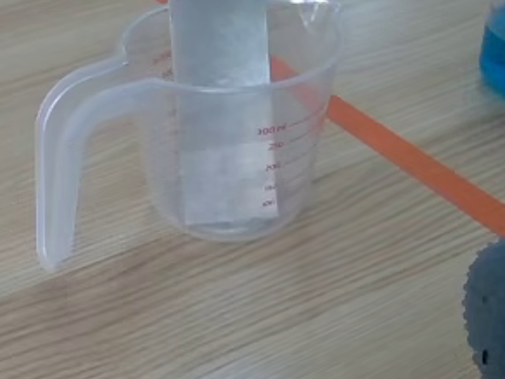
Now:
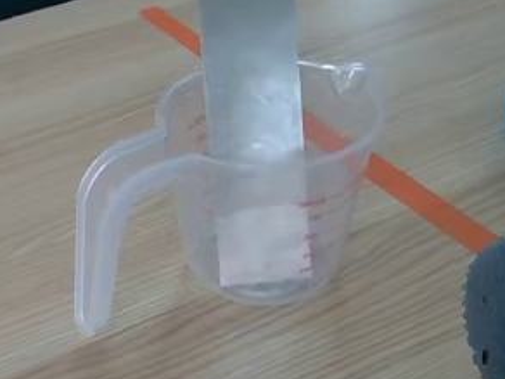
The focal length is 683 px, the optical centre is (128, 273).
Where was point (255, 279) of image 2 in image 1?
[217, 213]
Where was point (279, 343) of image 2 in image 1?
[241, 279]
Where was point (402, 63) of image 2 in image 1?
[379, 19]
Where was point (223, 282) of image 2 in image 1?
[188, 221]
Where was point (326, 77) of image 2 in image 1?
[293, 13]
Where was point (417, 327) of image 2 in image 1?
[380, 264]
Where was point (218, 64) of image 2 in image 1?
out of view
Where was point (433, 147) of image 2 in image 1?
[405, 97]
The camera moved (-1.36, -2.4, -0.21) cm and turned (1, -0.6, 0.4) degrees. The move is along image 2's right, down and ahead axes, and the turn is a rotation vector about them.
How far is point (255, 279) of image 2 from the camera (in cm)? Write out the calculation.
In image 1: (217, 213)
Lens distortion: small
With the camera's turn undone = (217, 213) rotated by (-1, 0.6, -0.4) degrees = (224, 224)
Shift in y = 224 - 279 = -55 px
Pixels from centre = 224 - 273 = -49 px
Depth = (focal length × move down - pixels from centre × move ahead) / shift = (683 × (-2.4) - (-49) × (-0.21)) / (-55) = (-1639.2 - 10.29) / (-55) = -1649.49 / (-55) = 30.0 cm
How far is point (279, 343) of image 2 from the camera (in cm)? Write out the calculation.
In image 1: (241, 279)
Lens distortion: small
With the camera's turn undone = (241, 279) rotated by (-1, 0.6, -0.4) degrees = (248, 290)
Shift in y = 290 - 343 = -53 px
Pixels from centre = 290 - 273 = 17 px
Depth = (focal length × move down - pixels from centre × move ahead) / shift = (683 × (-2.4) - 17 × (-0.21)) / (-53) = (-1639.2 - (-3.57)) / (-53) = -1635.63 / (-53) = 30.9 cm
